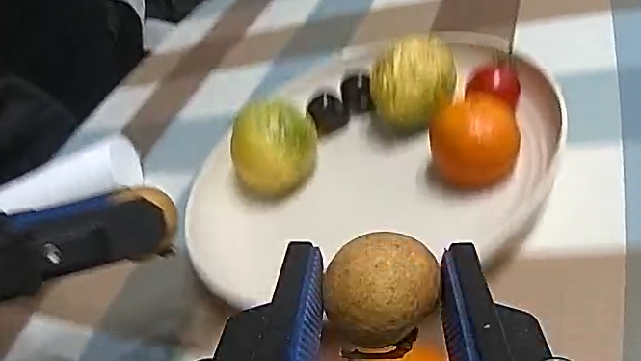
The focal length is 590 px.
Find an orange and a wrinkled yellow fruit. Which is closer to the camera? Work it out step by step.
Orange: at (476, 137), depth ≈ 25.7 cm
Wrinkled yellow fruit: at (417, 72), depth ≈ 30.2 cm
Depths: 25.7 < 30.2
Answer: orange
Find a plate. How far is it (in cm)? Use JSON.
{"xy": [375, 181], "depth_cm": 30.4}
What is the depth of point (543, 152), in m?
0.27
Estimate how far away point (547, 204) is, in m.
0.26
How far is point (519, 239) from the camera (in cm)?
24.4
